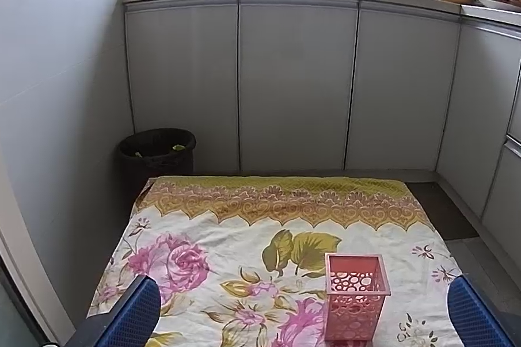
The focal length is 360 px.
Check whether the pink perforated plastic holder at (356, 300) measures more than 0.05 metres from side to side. yes
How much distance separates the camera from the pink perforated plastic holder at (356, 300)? 0.413 metres
